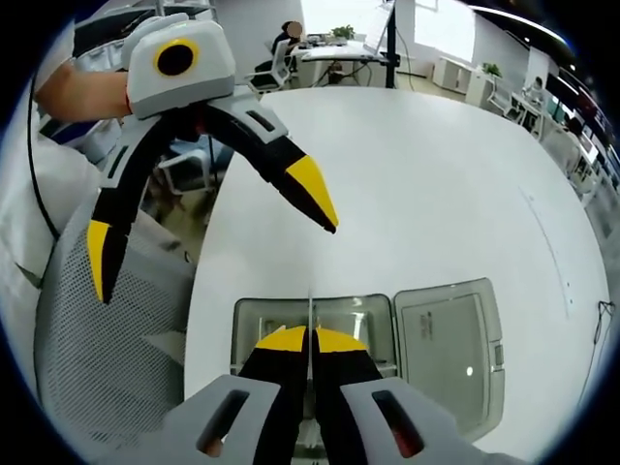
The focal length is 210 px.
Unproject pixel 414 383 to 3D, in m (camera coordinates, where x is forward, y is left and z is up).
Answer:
(0.112, -0.078, -0.111)

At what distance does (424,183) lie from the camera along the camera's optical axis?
253 millimetres

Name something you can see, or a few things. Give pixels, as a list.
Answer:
- thin clear divider (311, 313)

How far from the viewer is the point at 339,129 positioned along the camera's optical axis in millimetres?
344

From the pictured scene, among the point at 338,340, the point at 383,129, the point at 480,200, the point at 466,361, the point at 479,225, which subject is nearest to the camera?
the point at 338,340

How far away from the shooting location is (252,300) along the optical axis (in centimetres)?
14.3

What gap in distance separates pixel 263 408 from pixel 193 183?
3.368 feet

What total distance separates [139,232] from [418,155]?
15.98 inches

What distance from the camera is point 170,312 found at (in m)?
0.179

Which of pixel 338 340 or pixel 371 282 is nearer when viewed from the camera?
pixel 338 340

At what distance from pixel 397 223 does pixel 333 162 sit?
0.134 m

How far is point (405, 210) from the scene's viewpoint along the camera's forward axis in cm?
23.0

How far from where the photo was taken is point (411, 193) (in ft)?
0.803

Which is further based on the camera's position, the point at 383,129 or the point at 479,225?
the point at 383,129

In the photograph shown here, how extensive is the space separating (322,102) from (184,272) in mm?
472

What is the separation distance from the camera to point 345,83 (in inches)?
85.80

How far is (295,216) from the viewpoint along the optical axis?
239mm

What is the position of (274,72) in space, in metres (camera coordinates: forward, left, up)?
(1.557, 0.367, 1.668)
